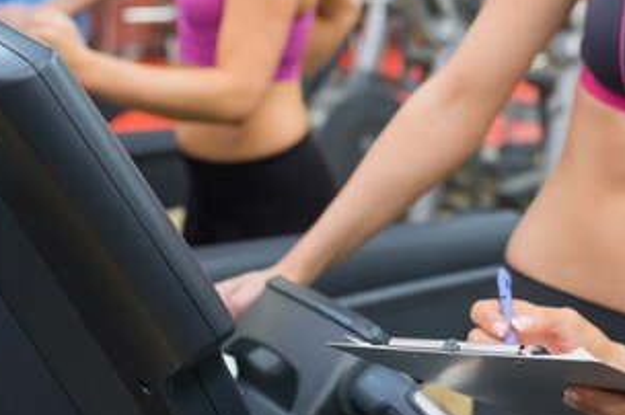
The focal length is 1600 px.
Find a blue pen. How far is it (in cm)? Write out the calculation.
Position in the image: (506, 300)
Edge pixels: (502, 266), (510, 342)
Span in the image = sqrt((510 - 502)^2 + (342 - 266)^2) = 76 px
True span ≈ 6.7 cm
Distance = focal length * true span / span in the image = 1600 * 6.7 / 76 = 141.1 cm
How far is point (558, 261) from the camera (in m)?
1.812
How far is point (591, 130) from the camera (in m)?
1.808
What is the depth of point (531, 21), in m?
1.838
